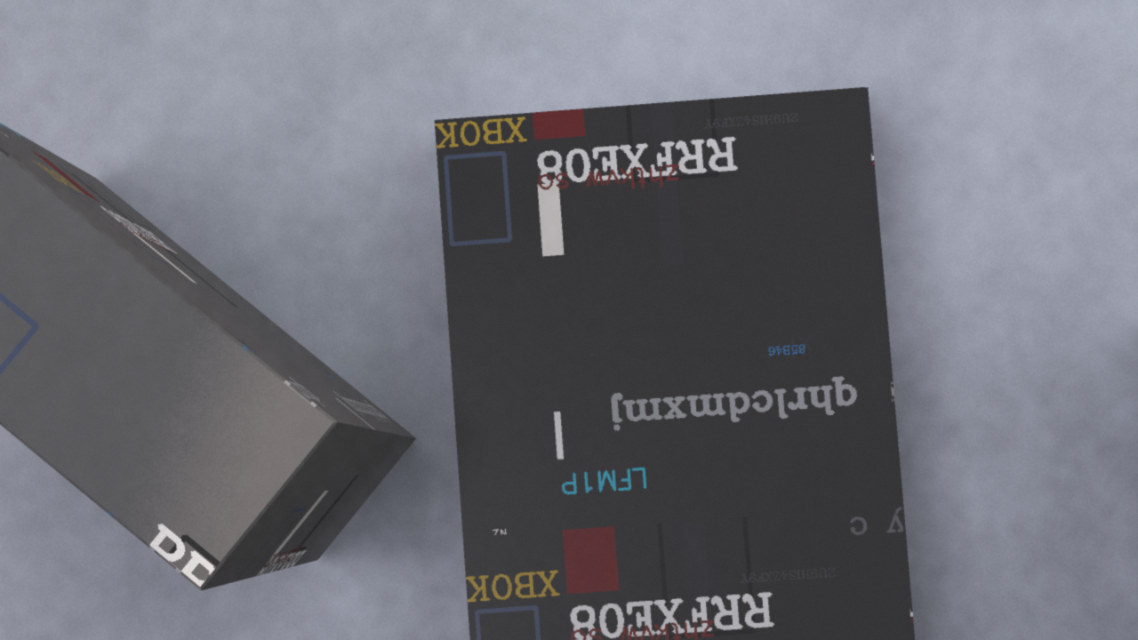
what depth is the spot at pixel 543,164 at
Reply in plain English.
It's about 74.7 cm away.
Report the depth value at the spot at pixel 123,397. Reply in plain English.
56.1 cm.
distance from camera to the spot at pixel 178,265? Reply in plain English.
66.9 cm, roughly.
